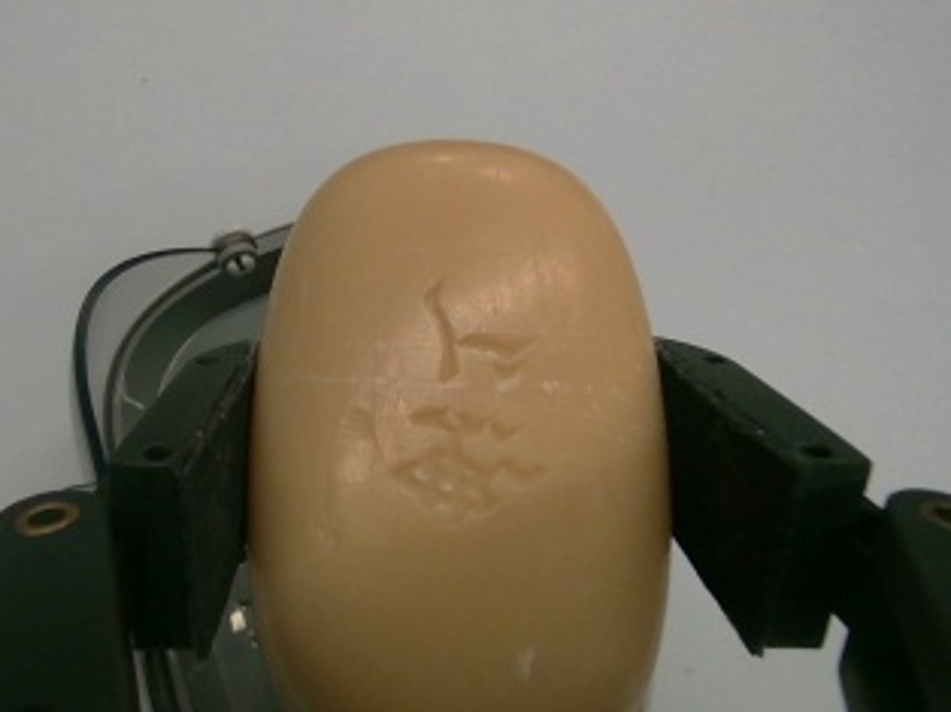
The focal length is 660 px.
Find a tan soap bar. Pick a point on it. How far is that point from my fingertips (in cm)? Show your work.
Where the fingertips would meet: at (437, 392), depth ~ 11.4 cm
Tan soap bar: at (458, 531), depth ~ 7.2 cm
Forward = object depth - fingertip depth = 7.2 - 11.4 = -4.2 cm
Right of the fingertips ~ -0.1 cm
Down from the fingertips ~ 1.3 cm
Straight-line distance = sqrt(forward**2 + right**2 + down**2) = sqrt((-4.2)**2 + (-0.1)**2 + 1.3**2) = 4.4 cm
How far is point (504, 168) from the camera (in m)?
0.090
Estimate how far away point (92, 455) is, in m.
0.165
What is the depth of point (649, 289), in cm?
21.5
